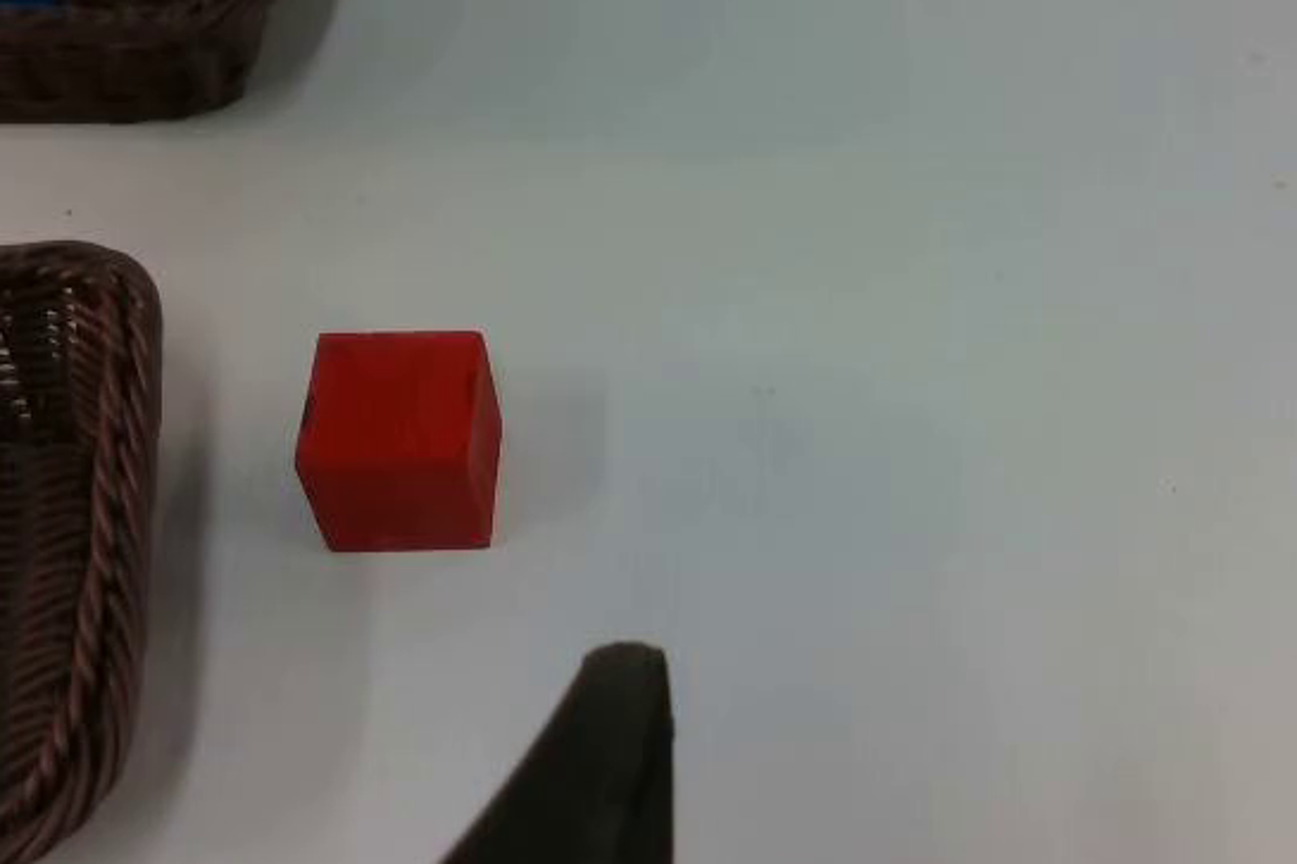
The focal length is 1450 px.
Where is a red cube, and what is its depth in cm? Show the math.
Location: (400, 439)
Endpoints: (398, 332), (398, 551)
Span in pixels = 551 - 332 = 219 px
True span ≈ 6.7 cm
Depth = focal length × true span / span in pixels = 1450 × 6.7 / 219 = 44.4 cm
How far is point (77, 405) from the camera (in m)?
0.45
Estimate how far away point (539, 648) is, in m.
0.42
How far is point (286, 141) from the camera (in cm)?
56.3
